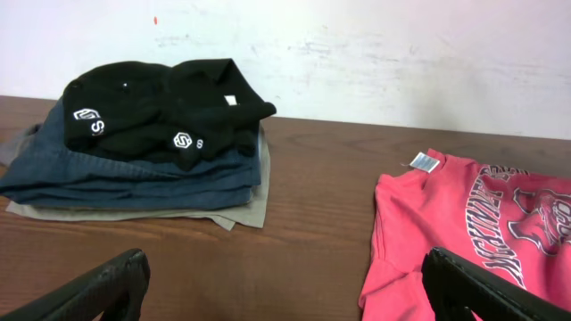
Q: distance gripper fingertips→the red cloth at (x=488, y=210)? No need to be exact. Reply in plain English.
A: The fingertips are 16 in from the red cloth.
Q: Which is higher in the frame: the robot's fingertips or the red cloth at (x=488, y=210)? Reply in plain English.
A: In the frame, the red cloth at (x=488, y=210) appears higher than the robot's fingertips.
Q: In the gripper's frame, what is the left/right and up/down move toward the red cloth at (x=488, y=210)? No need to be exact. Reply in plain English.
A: You'd move 11 in to the right and 6 in down.
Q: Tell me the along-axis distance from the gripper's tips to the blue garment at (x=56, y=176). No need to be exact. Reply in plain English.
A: 7 in ahead.
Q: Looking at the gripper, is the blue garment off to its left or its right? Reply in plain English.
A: The blue garment? left.
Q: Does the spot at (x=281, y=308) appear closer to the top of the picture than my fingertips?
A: No.
